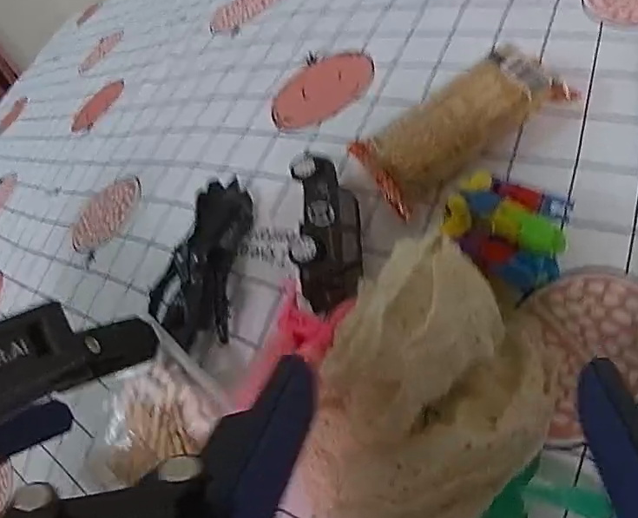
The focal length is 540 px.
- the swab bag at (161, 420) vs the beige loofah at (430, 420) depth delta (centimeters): 6.0
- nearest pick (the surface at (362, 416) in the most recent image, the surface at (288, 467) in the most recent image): surface at (288, 467) in the most recent image
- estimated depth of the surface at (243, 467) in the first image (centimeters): 8.4
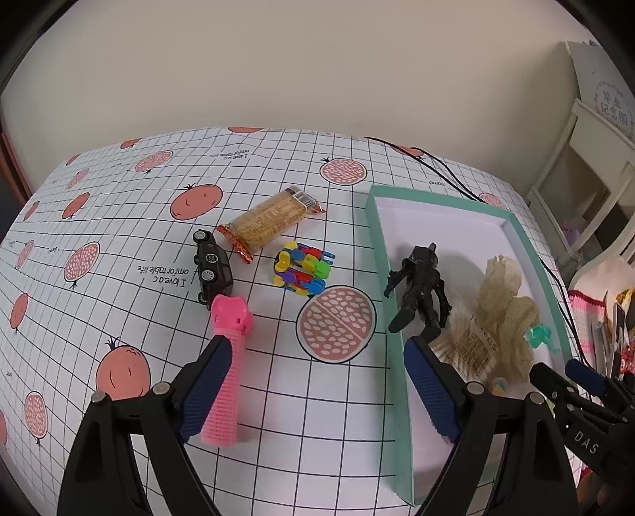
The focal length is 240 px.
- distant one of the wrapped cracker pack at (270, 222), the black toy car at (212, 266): wrapped cracker pack
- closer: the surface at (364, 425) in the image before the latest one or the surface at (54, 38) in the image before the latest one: surface at (364, 425) in the image before the latest one
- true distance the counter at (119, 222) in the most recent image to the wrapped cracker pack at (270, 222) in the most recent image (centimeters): 22.0
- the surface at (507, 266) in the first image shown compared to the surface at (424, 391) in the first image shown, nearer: surface at (424, 391) in the first image shown
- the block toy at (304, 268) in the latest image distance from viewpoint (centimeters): 18.2
